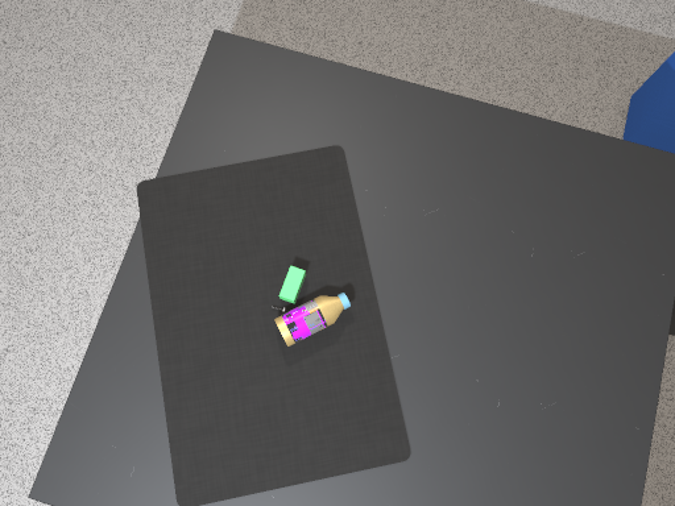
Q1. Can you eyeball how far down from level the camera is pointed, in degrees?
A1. roughly 76 degrees

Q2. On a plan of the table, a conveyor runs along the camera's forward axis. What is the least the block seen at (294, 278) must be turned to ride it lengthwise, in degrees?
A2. roughly 17 degrees

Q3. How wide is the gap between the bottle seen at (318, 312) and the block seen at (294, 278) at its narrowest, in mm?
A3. roughly 13 mm

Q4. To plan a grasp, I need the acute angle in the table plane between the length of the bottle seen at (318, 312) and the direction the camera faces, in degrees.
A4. roughly 61 degrees

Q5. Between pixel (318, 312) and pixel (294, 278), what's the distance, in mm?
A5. roughly 85 mm

